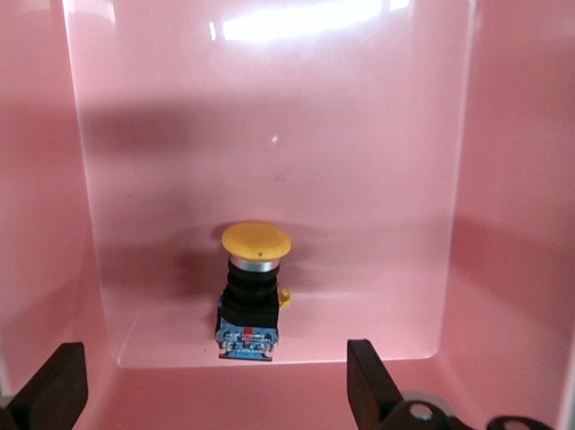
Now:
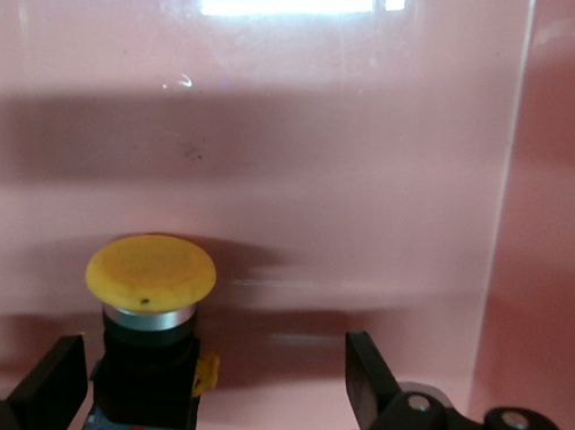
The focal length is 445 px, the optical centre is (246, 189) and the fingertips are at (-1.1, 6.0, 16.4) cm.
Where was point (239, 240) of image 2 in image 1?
[301, 224]
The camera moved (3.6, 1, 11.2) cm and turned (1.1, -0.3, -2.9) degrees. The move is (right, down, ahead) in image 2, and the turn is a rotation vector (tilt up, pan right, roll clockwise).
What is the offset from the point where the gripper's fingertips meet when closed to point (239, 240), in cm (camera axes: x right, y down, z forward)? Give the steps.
In image 1: (301, 224)
Lens distortion: small
With the camera's turn undone = (301, 224) rotated by (-1.1, 0.3, 2.9) degrees = (301, 235)
Shift in x = 301 - 239 = 62 px
Pixels from centre = 301 - 246 = 55 px
Depth = (focal length × move right - pixels from centre × move ahead) / shift = (445 × 3.6 - 55 × 11.2) / 62 = (1602 - 616) / 62 = 986 / 62 = 15.9 cm
Right of the camera = (x - centre x) × depth / focal length = (239 - 246) × 15.9 / 445 = -0.3 cm
Down from the camera = (y - centre y) × depth / focal length = (240 - 189) × 15.9 / 445 = 1.8 cm
Offset = (right, down, depth) - fingertips = (-0.3, 1.8, 15.9) - (-1.1, 6.0, 16.4) = (0.8, -4.2, -0.5) cm
Between the fingers? no
